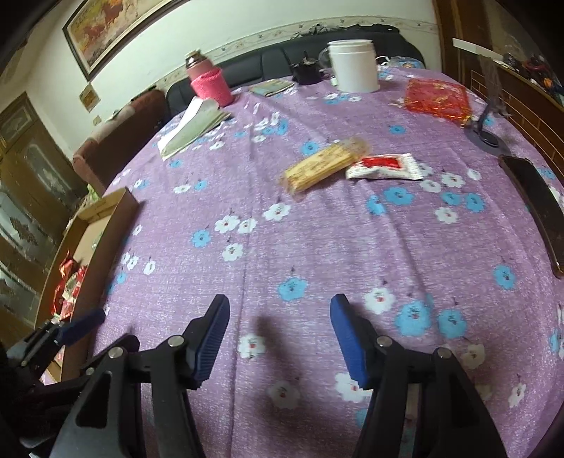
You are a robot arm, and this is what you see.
Estimate depth: the spot at pixel (118, 340). I need it in cm. Round it. Leave out the unit. -> 11
Report the depth value at the pink flask located at (208, 83). I need it in cm. Round it. Leave out the unit. -> 40
Estimate, in the real 3D scene, the distance from the white plastic jar located at (354, 65) to the pink flask located at (208, 83). I need it in cm. Round it. Leave out the unit. -> 34
